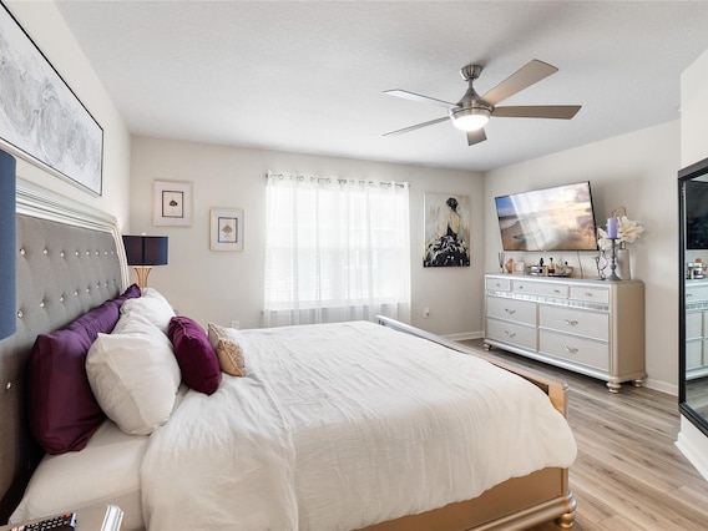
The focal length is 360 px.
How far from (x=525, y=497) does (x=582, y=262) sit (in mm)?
3436

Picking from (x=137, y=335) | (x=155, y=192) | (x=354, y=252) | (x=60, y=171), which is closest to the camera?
(x=137, y=335)

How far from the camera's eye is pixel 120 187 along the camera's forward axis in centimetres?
326

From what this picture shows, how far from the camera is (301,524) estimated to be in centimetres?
120

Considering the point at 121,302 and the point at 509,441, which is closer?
the point at 509,441

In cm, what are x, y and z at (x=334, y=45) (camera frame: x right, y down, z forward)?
(-12, -130, 213)

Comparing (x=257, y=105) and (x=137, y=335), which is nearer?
(x=137, y=335)

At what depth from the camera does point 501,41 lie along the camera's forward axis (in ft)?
6.89

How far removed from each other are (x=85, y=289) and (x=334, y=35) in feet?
6.19

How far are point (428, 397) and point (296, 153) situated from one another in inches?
140

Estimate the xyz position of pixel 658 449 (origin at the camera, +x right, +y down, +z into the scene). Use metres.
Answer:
(2.03, 1.22, 2.42)

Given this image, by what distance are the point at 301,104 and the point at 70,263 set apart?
81.4 inches

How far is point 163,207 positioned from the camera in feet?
12.6

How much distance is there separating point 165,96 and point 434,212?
3611 mm

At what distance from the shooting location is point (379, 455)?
4.40 feet

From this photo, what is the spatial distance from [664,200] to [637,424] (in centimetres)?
215

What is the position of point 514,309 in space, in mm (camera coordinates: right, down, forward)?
(1989, 551, 4507)

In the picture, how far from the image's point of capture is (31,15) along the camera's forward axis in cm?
155

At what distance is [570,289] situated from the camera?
384cm

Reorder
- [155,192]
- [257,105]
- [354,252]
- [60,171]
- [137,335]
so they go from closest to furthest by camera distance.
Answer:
1. [137,335]
2. [60,171]
3. [257,105]
4. [155,192]
5. [354,252]

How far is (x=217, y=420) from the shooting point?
134cm

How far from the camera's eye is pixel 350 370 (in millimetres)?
1976

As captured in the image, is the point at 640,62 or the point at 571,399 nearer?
the point at 640,62
